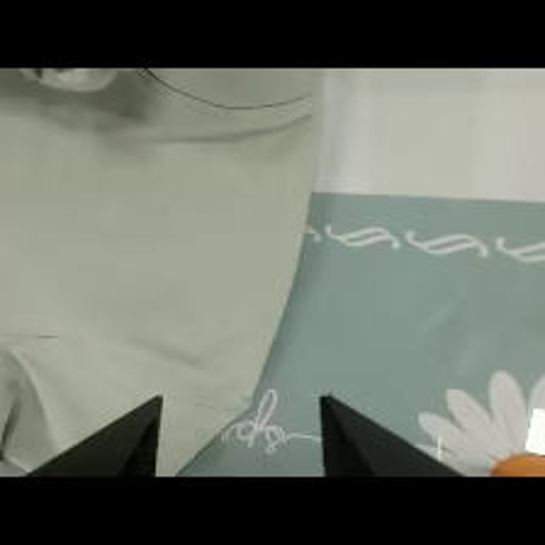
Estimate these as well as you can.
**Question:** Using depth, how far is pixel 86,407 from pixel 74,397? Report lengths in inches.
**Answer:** 0.4 in

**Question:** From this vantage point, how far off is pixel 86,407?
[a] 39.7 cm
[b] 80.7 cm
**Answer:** [a] 39.7 cm

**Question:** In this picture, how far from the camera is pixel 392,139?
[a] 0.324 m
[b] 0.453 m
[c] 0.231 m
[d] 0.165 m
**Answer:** [c] 0.231 m

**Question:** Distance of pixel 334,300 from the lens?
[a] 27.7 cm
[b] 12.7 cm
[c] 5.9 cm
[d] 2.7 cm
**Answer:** [a] 27.7 cm

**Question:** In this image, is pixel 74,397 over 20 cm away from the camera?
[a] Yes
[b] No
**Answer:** [a] Yes

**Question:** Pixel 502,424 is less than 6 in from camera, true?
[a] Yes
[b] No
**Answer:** [b] No

